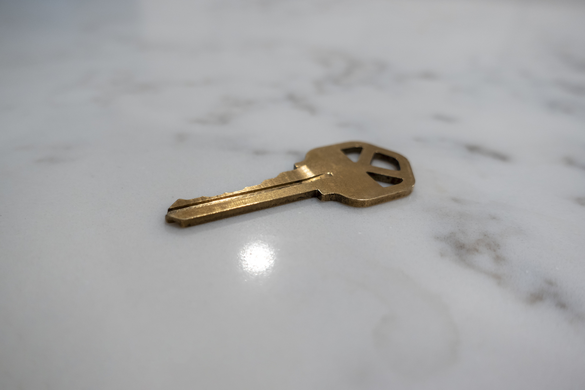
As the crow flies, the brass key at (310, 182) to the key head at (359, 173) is 1.1 cm.
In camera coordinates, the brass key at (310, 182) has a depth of 10.9 cm.
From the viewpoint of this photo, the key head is 11.3 cm away.
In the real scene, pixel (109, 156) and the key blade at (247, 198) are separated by 3.6 cm, point to point.
